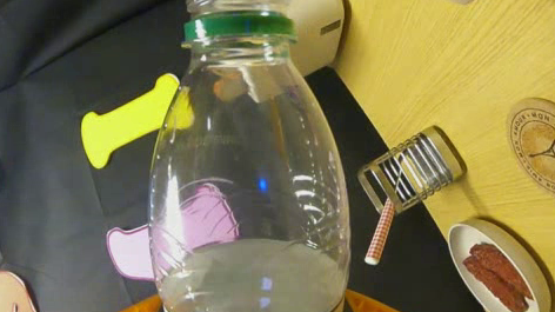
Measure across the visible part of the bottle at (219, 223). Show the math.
Actual size ~ 5.8 cm
Endpoints: (149, 223), (348, 223)
Size in the image = 348 - 149 = 199 px
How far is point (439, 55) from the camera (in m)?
0.365
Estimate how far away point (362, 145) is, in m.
0.691
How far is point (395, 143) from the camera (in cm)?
61.7
